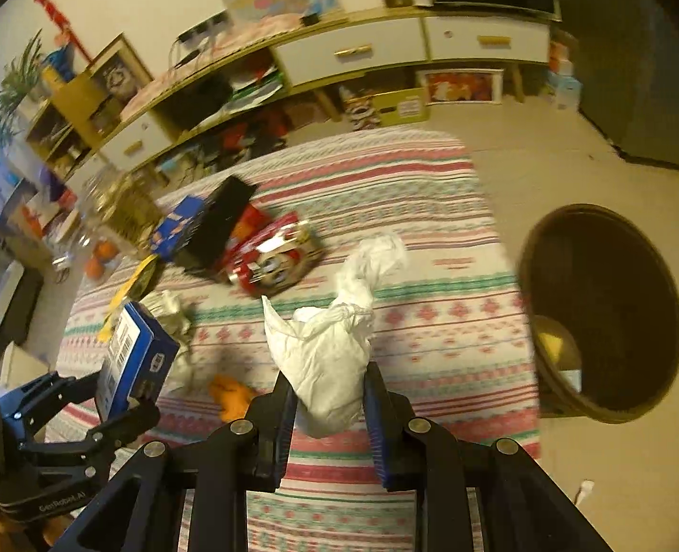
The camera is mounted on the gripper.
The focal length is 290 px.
What's the distance from my viewpoint to pixel column 380, row 265?
Answer: 5.9 in.
how much further is pixel column 261, row 354 than pixel column 106, row 474 from the cam
Answer: 6.6 in.
Pixel column 100, row 260 vs pixel column 510, row 403: is the first one nearer the camera? Return a boolean.
Answer: False
What's the range from the camera to pixel column 258, row 196?
Answer: 14.6 in.
Can you measure pixel column 380, row 265 to pixel column 258, row 196?
Answer: 10.8 in.
